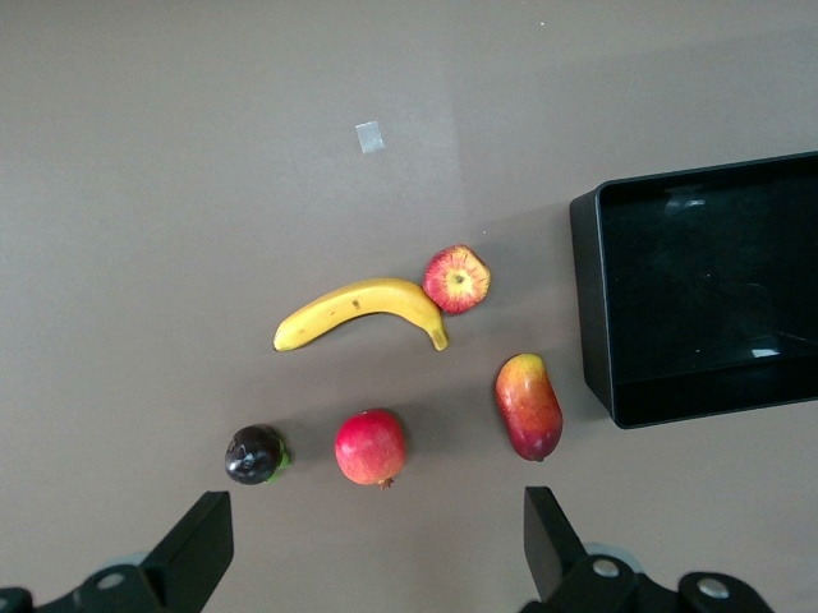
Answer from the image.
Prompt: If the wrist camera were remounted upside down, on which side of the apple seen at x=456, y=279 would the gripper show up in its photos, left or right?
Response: Right

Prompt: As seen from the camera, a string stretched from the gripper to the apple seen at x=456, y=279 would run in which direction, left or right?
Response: Right

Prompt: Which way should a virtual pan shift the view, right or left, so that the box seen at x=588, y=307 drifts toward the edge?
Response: Left

